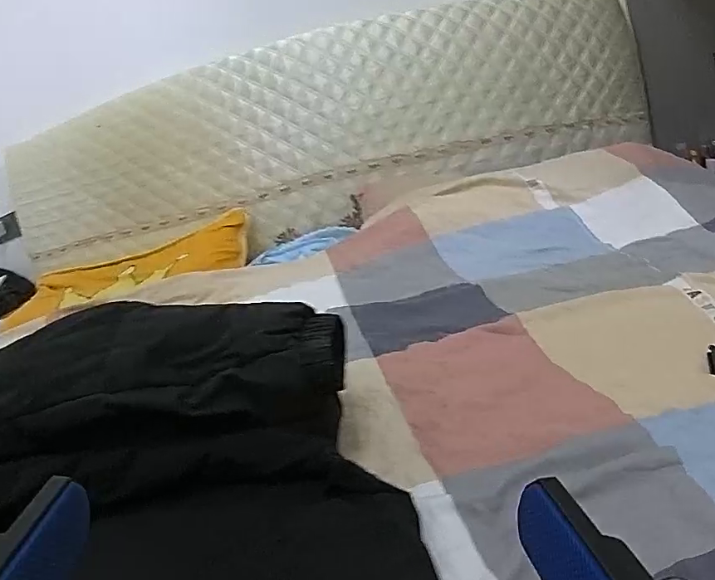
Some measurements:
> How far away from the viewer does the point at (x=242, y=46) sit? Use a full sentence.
The range from the camera to the point at (x=242, y=46) is 1.215 m.
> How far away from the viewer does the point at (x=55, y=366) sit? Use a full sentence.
The range from the camera to the point at (x=55, y=366) is 0.380 m.
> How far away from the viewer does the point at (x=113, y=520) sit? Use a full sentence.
The range from the camera to the point at (x=113, y=520) is 0.333 m.
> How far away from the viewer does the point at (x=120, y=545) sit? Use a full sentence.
The range from the camera to the point at (x=120, y=545) is 0.301 m.
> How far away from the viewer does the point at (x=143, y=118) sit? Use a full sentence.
The range from the camera to the point at (x=143, y=118) is 1.184 m.
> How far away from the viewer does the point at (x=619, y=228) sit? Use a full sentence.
The range from the camera to the point at (x=619, y=228) is 0.783 m.
